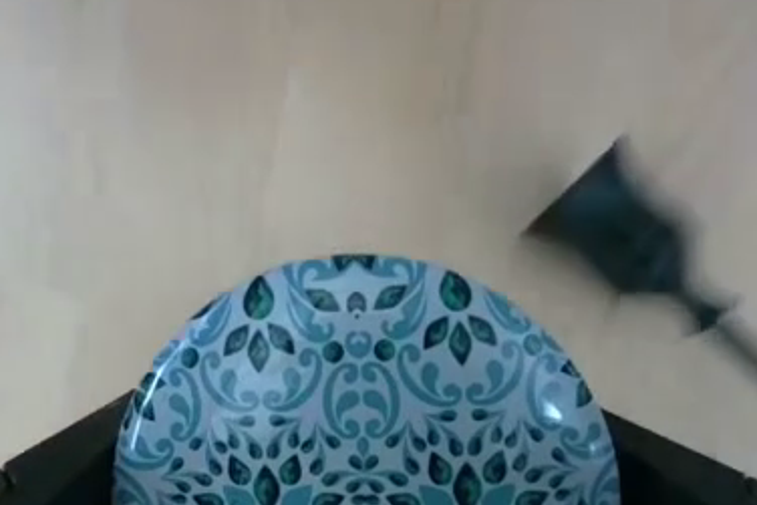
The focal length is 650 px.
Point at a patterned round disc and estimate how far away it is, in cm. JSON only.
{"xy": [369, 503], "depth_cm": 7.6}
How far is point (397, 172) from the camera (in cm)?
18.4
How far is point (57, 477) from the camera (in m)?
0.07
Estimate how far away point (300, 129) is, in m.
0.19
